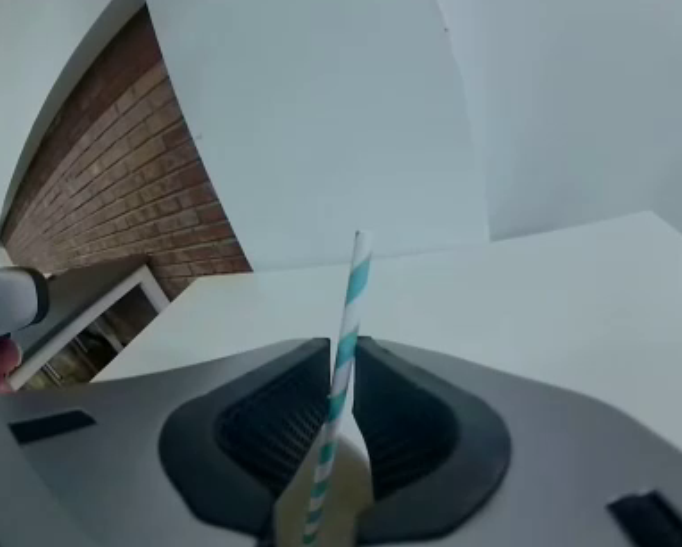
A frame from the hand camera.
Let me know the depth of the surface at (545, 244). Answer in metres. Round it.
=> About 0.30 metres.
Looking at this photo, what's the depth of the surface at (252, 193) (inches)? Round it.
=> About 16 inches.
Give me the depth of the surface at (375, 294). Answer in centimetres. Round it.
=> About 35 centimetres.
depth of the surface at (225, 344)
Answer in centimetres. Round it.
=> About 37 centimetres.
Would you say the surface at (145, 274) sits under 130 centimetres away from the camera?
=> Yes.
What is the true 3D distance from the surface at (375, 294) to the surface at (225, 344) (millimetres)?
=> About 215 millimetres.
